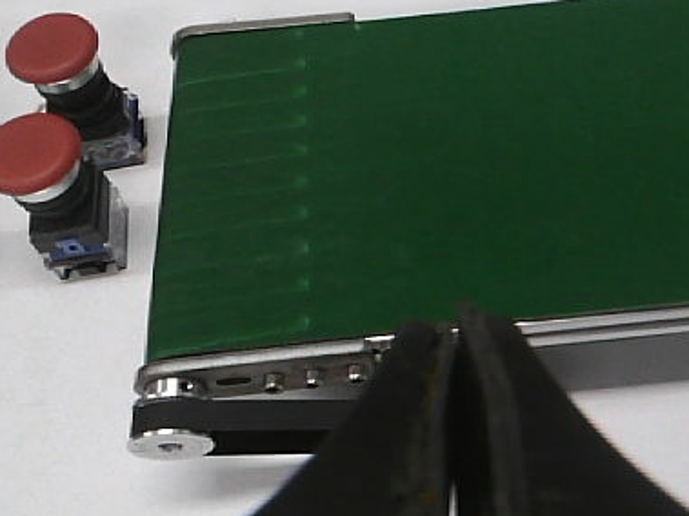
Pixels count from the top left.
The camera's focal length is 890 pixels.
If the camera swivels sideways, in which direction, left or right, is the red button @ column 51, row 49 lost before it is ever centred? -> right
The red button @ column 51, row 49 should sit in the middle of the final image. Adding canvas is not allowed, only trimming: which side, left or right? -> right
